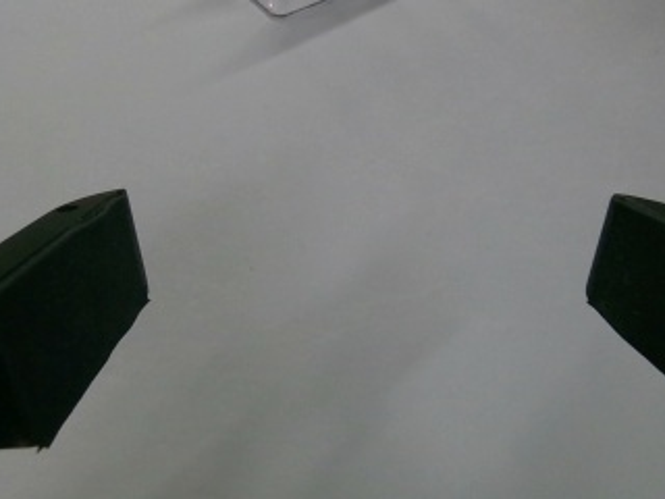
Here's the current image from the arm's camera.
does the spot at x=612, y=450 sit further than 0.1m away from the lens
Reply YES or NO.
YES

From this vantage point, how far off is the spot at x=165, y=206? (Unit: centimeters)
20.0cm

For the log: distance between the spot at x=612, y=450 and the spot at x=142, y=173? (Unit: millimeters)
222mm

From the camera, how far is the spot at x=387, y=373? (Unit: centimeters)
16.9cm

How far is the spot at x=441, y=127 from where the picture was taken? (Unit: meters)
0.239m

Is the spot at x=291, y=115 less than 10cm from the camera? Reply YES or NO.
NO

